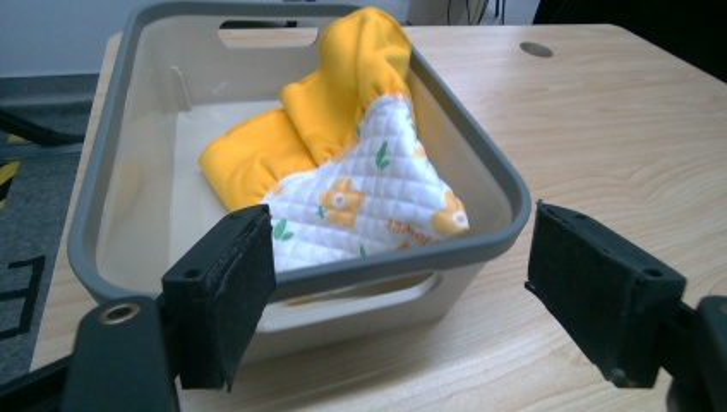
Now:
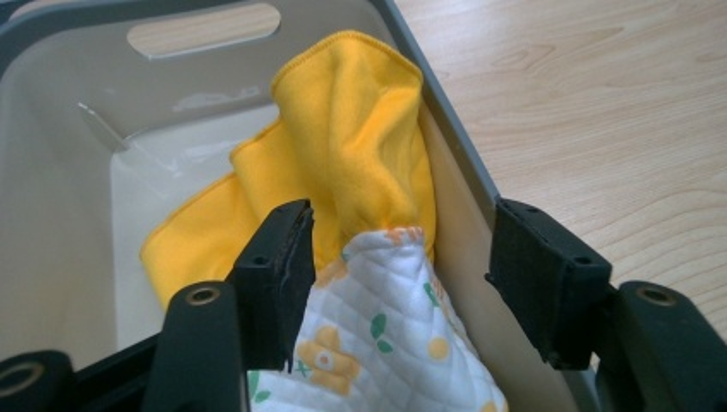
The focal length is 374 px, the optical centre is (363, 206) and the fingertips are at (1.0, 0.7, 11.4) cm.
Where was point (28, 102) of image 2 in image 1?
[150, 48]
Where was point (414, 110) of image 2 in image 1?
[406, 60]
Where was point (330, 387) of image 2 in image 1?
[340, 222]
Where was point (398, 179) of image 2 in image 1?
[397, 75]
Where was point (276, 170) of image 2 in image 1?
[313, 100]
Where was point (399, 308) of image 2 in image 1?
[396, 133]
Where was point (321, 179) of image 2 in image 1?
[348, 85]
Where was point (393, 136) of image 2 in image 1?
[394, 62]
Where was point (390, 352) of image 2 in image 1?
[388, 165]
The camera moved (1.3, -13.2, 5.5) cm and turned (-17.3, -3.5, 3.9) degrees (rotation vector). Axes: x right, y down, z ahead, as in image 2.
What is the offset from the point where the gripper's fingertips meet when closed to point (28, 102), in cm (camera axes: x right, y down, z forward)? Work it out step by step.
Same point in image 1: (150, 48)
Lens distortion: small
Without the rotation = (150, 48) rotated by (17.3, 3.5, -3.9) degrees = (126, -82)
Shift in y = -82 - 102 = -184 px
Pixels from centre = -82 - 206 = -288 px
Depth = (focal length × move down - pixels from centre × move ahead) / shift = (374 × (-13.2) - (-288) × 5.5) / (-184) = (-4936.8 - (-1584)) / (-184) = -3352.8 / (-184) = 18.2 cm
Right of the camera ≈ -16.5 cm
Down from the camera ≈ -5.2 cm
Offset = (right, down, depth) - fingertips = (-16.5, -5.2, 18.2) - (1.0, 0.7, 11.4) = (-17.5, -5.9, 6.8) cm
Between the fingers? no
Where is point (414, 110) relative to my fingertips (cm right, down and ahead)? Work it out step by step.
Same point in image 1: (406, 60)
Lens distortion: small
Without the rotation = (406, 60) rotated by (17.3, 3.5, -3.9) degrees = (424, -99)
Shift in y = -99 - 110 = -209 px
Pixels from centre = -99 - 206 = -305 px
Depth = (focal length × move down - pixels from centre × move ahead) / shift = (374 × (-13.2) - (-305) × 5.5) / (-209) = (-4936.8 - (-1677.5)) / (-209) = -3259.3 / (-209) = 15.6 cm
Right of the camera = (x - centre x) × depth / focal length = (414 - 363) × 15.6 / 374 = 2.1 cm
Down from the camera = (y - centre y) × depth / focal length = (110 - 206) × 15.6 / 374 = -4.0 cm
Offset = (right, down, depth) - fingertips = (2.1, -4.0, 15.6) - (1.0, 0.7, 11.4) = (1.1, -4.7, 4.2) cm
Between the fingers? no
